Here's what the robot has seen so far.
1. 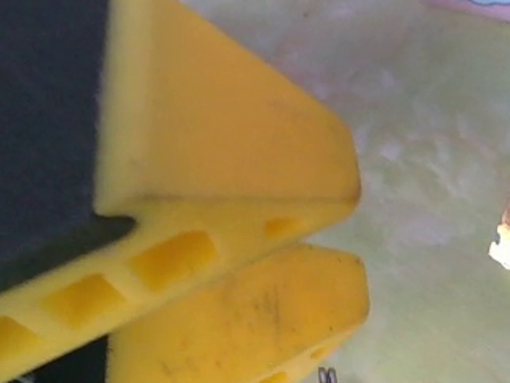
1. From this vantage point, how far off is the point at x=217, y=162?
0.072 metres.
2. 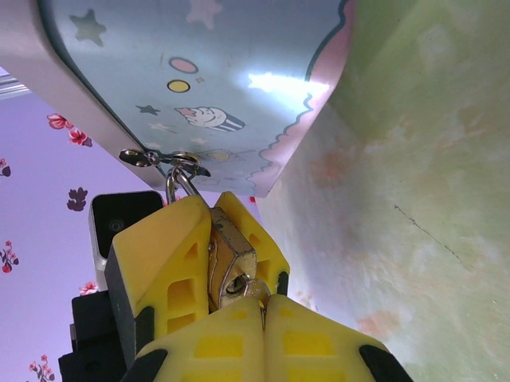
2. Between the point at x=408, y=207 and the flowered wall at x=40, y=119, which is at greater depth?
The flowered wall at x=40, y=119.
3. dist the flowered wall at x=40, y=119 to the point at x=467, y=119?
0.879 metres.
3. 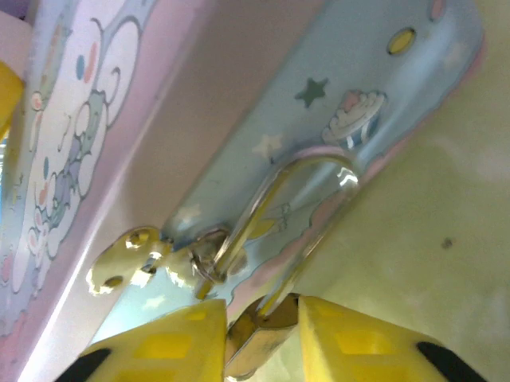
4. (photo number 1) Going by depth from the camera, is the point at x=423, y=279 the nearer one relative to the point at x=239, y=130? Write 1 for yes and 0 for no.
0
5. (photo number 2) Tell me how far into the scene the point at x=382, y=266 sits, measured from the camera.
0.174 metres.
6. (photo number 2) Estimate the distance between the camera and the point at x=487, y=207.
0.095 metres.
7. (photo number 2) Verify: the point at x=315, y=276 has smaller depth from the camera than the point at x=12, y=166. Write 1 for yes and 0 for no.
1
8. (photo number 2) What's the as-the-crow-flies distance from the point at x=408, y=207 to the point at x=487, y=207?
0.041 metres.
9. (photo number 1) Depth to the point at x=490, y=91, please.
0.170 metres.
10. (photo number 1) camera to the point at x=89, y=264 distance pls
0.068 metres.
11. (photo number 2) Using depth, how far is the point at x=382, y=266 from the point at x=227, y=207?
0.110 metres.
